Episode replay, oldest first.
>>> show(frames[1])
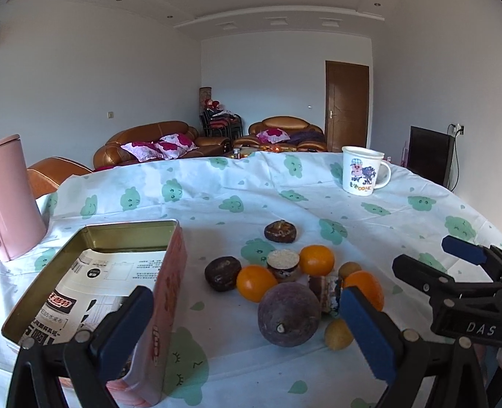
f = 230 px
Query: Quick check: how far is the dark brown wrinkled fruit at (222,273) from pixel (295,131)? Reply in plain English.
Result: The 3D distance between the dark brown wrinkled fruit at (222,273) and pixel (295,131) comes to 3.930 m.
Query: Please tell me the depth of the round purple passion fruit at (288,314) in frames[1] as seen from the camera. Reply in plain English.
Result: The z-distance from the camera to the round purple passion fruit at (288,314) in frames[1] is 0.136 m.
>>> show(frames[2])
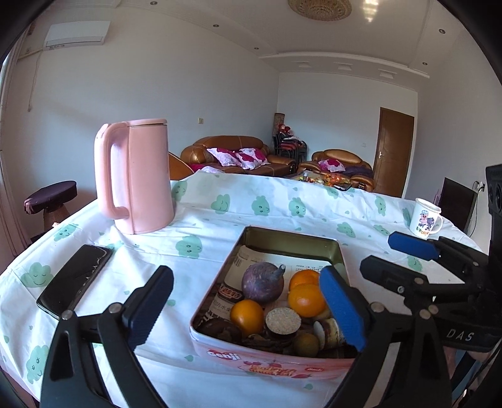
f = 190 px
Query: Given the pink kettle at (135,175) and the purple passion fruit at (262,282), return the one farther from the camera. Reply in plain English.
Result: Between the pink kettle at (135,175) and the purple passion fruit at (262,282), the one lying at greater depth is the pink kettle.
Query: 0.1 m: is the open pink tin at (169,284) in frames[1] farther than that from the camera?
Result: yes
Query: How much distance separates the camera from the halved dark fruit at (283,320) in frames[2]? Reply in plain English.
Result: The halved dark fruit at (283,320) in frames[2] sits 0.158 m from the camera.
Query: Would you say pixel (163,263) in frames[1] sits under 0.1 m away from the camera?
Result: no
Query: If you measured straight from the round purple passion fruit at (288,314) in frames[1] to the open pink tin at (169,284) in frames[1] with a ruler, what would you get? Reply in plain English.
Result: The distance from the round purple passion fruit at (288,314) in frames[1] to the open pink tin at (169,284) in frames[1] is 0.109 m.
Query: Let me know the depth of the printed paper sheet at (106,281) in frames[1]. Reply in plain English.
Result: Relative to the camera, the printed paper sheet at (106,281) in frames[1] sits at a depth of 0.212 m.
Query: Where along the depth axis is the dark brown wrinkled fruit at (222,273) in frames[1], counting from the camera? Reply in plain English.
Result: The dark brown wrinkled fruit at (222,273) in frames[1] sits 0.208 m from the camera.
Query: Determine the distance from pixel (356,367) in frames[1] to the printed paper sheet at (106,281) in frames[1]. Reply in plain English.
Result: The printed paper sheet at (106,281) in frames[1] lies at a distance from pixel (356,367) in frames[1] of about 0.270 m.
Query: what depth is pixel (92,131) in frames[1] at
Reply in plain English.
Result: The distance from the camera to pixel (92,131) in frames[1] is 2.148 m.
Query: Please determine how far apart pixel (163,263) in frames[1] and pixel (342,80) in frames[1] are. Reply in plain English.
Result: A straight line from pixel (163,263) in frames[1] to pixel (342,80) in frames[1] would be 4.653 m long.
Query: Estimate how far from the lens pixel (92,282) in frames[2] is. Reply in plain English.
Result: Looking through the camera, pixel (92,282) in frames[2] is about 0.194 m away.
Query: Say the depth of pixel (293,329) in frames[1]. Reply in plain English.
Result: The range from the camera to pixel (293,329) in frames[1] is 0.132 m.
